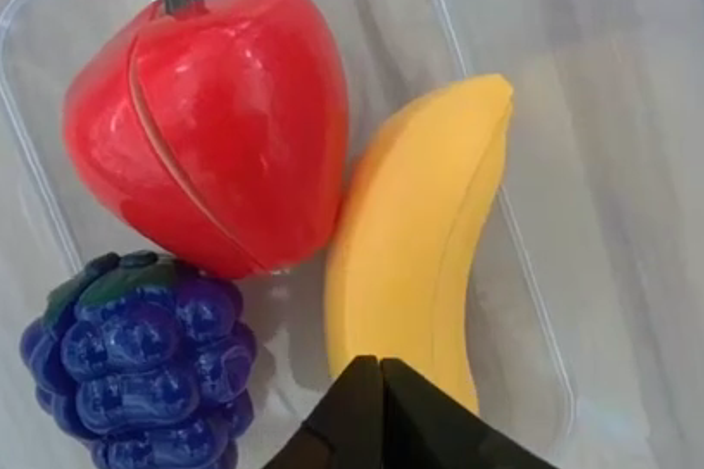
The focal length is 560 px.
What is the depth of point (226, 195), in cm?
10.9
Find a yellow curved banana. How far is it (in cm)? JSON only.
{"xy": [428, 171], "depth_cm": 12.3}
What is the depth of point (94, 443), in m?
0.12
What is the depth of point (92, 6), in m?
0.15
